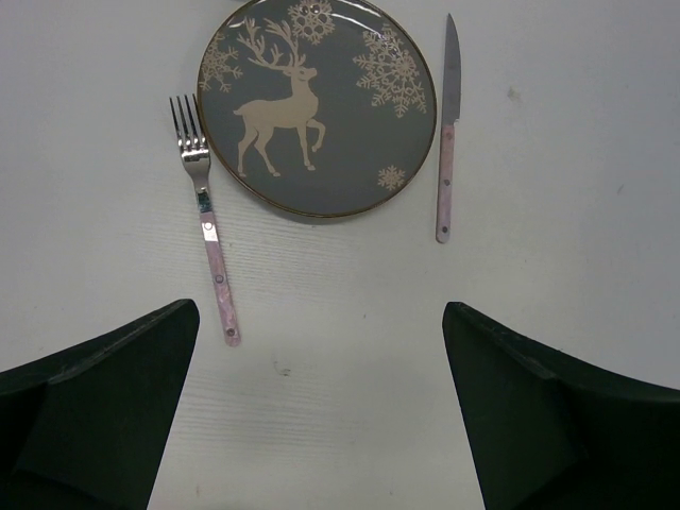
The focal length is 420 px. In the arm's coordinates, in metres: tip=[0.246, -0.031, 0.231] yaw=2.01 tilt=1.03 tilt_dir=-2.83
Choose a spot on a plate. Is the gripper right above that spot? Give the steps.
Plate: pixel (317, 106)
Spot straight below the gripper: (280, 313)
Error right in the image ≈ 0.029 m
Error up in the image ≈ 0.188 m
Image right, in the arm's axes = (cos(yaw), sin(yaw)) = (cos(2.01), sin(2.01)) = (-0.425, 0.905)
Image up, in the arm's axes = (-sin(yaw), cos(yaw)) = (-0.905, -0.425)
Move = error right × image right + error up × image up = 0.029 × (-0.425, 0.905) + 0.188 × (-0.905, -0.425) = (-0.182, -0.054) m
New position = tip + move = (0.246, -0.031) + (-0.182, -0.054) = (0.064, -0.085) m
Distance to move = √((-0.182)² + (-0.054)²) = 0.190 m
Lined up (within 0.02 m)? 0.190 ≥ 0.02, so no
